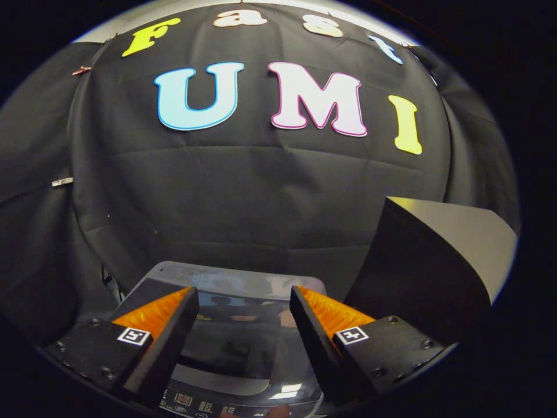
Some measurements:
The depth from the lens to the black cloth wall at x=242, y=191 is 606 mm.
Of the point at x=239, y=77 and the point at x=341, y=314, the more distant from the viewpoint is the point at x=239, y=77.
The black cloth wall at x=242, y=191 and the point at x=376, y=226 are 551 mm apart.
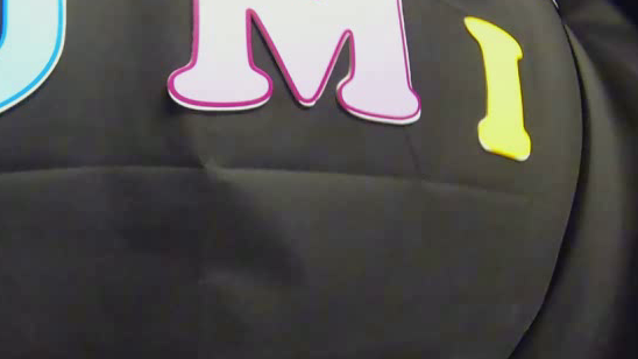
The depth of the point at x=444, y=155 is 574 mm.
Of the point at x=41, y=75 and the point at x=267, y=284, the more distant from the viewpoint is the point at x=267, y=284.
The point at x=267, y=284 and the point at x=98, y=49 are 375 mm apart.
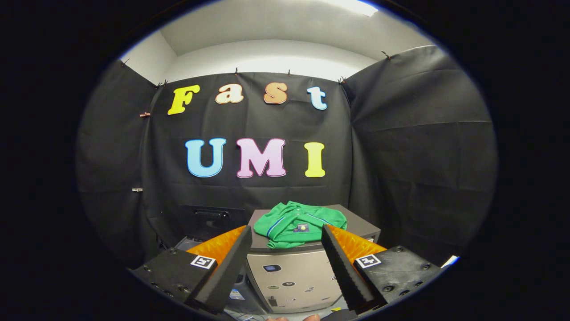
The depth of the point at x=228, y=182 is 941 mm.
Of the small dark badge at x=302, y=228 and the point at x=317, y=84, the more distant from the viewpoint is the point at x=317, y=84.
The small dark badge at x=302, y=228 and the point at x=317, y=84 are 1327 mm apart.
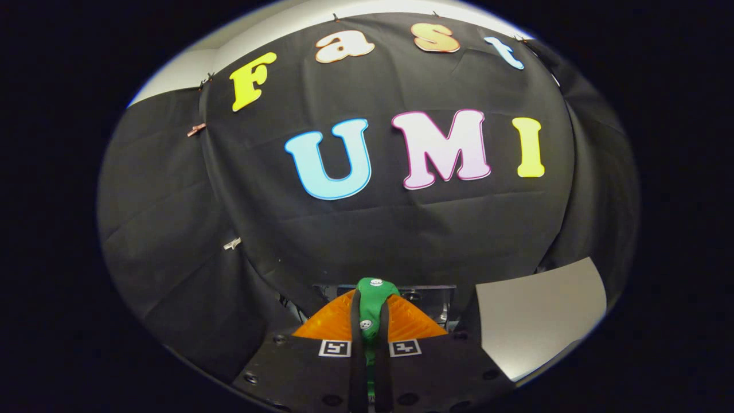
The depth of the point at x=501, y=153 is 572 mm.
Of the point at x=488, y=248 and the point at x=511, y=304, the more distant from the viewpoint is the point at x=488, y=248.
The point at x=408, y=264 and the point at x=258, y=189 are 790 mm apart.
